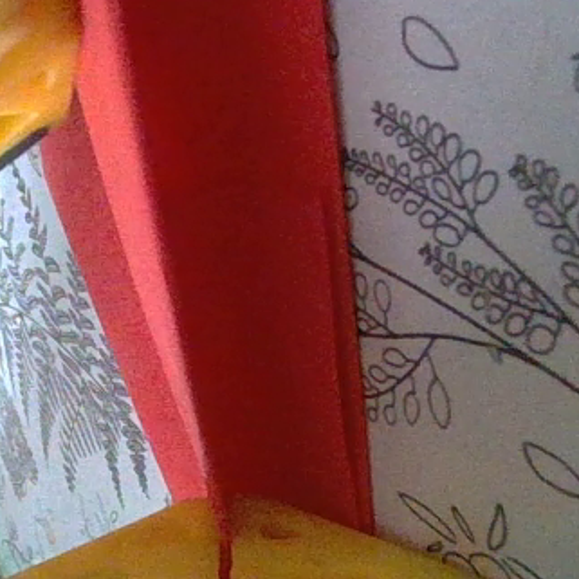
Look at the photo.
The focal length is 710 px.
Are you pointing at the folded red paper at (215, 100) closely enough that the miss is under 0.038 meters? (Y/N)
N

